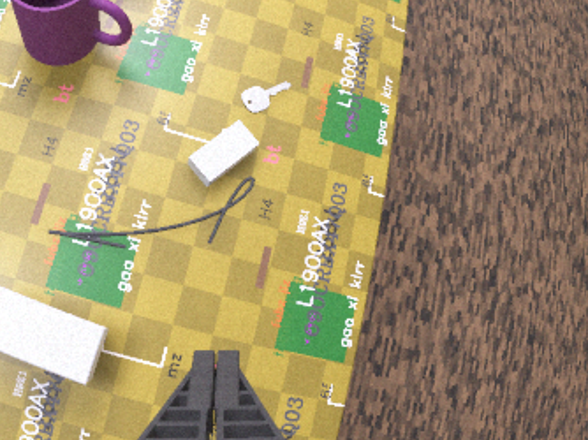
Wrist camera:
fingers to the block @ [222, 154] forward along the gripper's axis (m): 0.269
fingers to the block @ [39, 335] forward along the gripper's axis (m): 0.139
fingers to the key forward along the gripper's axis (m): 0.317
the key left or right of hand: right
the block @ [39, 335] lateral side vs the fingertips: left
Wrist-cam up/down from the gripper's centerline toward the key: up
